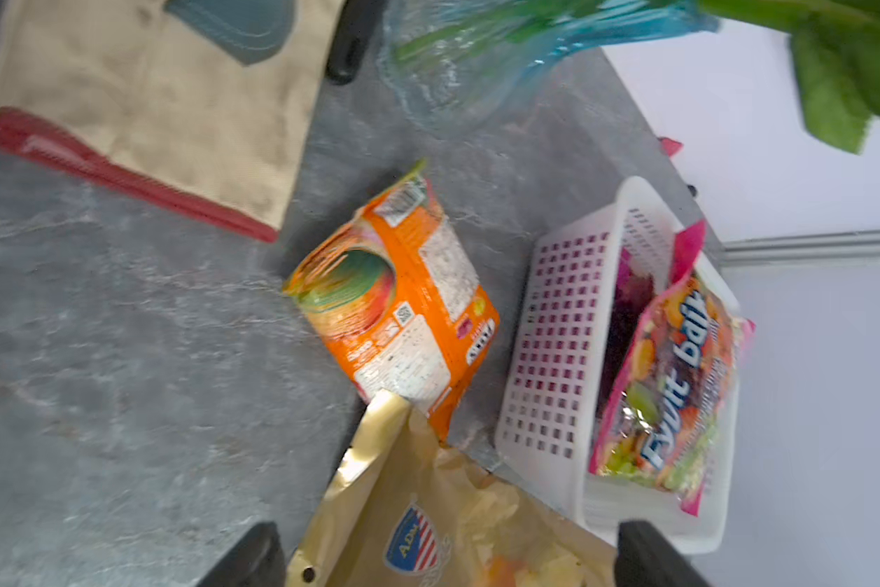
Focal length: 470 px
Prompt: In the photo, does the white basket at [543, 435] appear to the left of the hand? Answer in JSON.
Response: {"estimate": false}

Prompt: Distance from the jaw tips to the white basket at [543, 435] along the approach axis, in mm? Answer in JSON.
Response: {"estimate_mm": 207}

